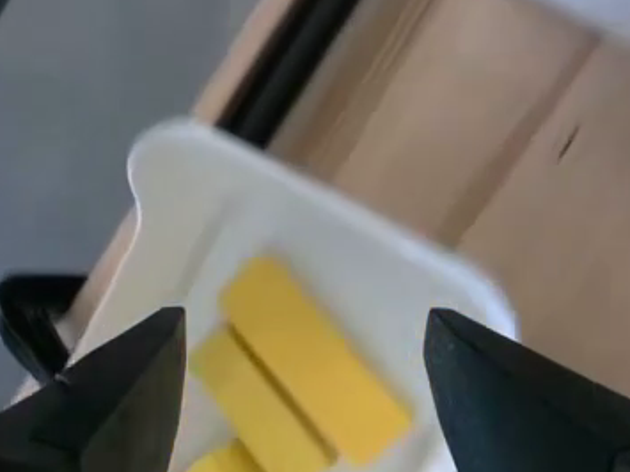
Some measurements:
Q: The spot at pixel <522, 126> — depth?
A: 23.7 cm.
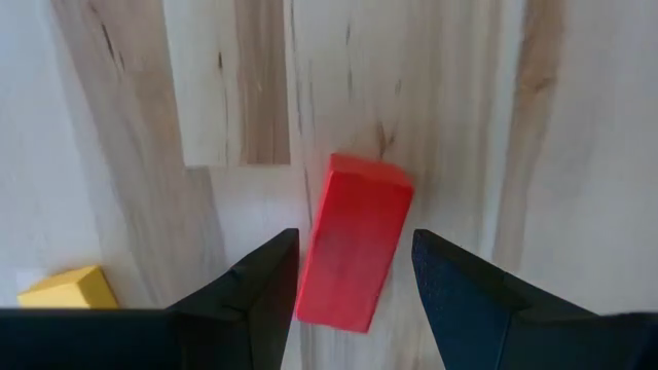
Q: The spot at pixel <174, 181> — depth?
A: 13.9 cm.
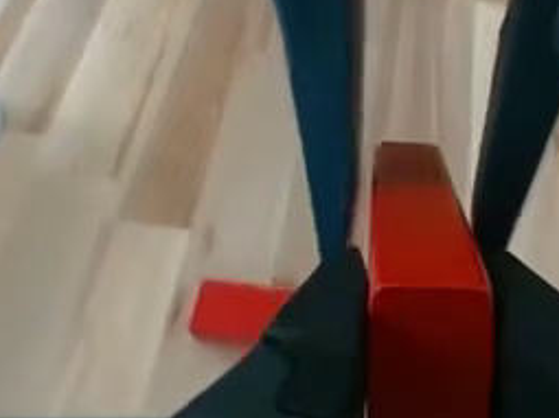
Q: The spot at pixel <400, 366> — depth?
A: 8.0 cm.
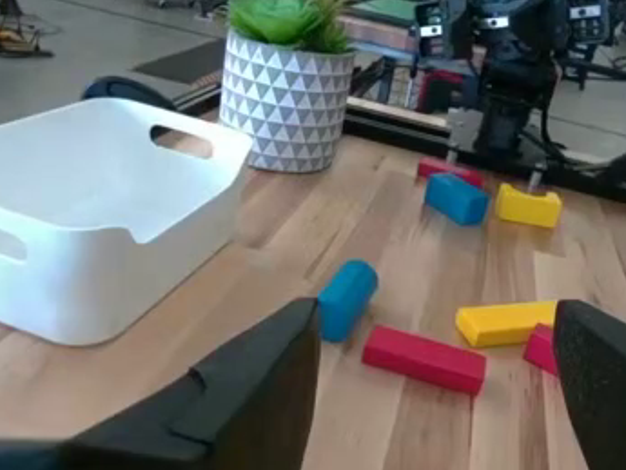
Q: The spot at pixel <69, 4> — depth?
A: 505.3 cm.
